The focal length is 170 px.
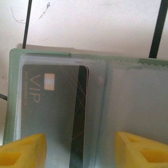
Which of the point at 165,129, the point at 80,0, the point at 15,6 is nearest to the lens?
the point at 165,129

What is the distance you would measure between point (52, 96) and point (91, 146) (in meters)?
0.04

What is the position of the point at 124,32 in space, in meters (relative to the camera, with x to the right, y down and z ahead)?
(0.023, -0.030, 0.095)

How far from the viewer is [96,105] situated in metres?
0.10

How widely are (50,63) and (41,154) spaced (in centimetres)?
6.0

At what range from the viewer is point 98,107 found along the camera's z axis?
102mm

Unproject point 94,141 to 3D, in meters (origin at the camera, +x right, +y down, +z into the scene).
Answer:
(0.006, 0.036, 0.104)

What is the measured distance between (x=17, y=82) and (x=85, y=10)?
0.260ft

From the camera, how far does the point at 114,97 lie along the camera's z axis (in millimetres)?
98

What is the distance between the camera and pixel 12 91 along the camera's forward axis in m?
0.14

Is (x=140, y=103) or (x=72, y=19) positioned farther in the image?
(x=72, y=19)

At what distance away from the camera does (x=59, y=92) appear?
11.2 centimetres

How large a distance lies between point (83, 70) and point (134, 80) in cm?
3.1

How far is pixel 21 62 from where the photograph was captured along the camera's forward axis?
0.13 m

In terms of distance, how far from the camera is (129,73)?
93 millimetres

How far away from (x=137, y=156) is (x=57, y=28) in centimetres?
9.5

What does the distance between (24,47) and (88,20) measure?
0.202ft

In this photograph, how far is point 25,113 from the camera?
0.418ft

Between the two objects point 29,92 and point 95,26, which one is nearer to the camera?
point 95,26

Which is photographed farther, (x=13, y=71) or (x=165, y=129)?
(x=13, y=71)

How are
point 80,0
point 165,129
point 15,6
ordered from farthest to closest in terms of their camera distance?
1. point 15,6
2. point 80,0
3. point 165,129

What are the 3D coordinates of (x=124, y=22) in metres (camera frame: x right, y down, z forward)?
(0.023, -0.035, 0.095)

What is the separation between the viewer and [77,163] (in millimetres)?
108
